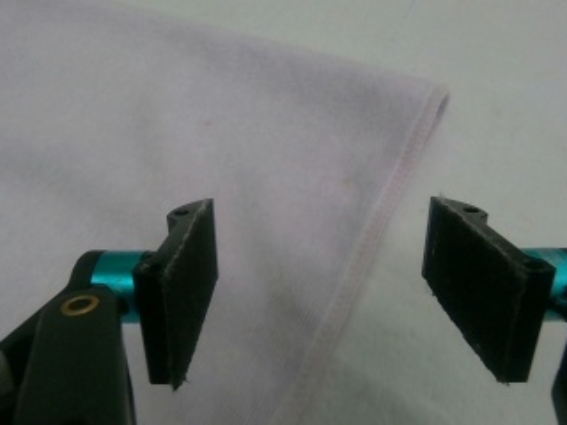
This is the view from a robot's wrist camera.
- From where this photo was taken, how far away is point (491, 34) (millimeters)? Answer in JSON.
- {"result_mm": 202}
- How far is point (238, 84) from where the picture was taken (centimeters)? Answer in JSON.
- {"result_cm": 19.8}
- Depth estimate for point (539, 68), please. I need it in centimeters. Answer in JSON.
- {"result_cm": 18.6}
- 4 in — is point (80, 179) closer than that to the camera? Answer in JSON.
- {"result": false}
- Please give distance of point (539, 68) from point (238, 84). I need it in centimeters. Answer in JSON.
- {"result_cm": 14.8}
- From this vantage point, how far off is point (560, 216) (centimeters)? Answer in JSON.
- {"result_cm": 14.4}
